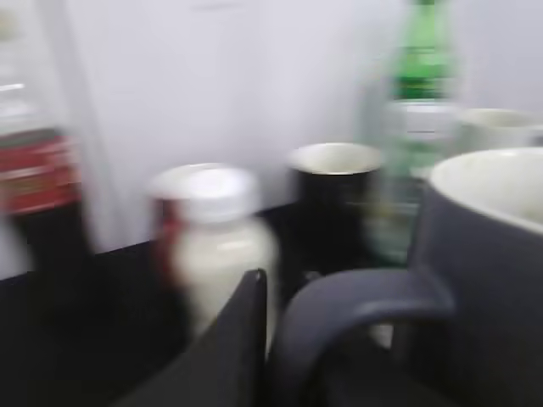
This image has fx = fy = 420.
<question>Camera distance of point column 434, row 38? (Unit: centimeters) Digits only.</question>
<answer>41.1</answer>
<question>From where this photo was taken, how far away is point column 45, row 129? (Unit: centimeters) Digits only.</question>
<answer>27.8</answer>
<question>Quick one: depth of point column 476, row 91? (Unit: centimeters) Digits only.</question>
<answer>55.4</answer>
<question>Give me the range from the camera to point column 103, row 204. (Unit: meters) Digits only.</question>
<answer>0.406</answer>
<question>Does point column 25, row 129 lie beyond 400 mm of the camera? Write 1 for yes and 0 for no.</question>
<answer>0</answer>
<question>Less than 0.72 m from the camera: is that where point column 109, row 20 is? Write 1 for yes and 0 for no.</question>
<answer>1</answer>
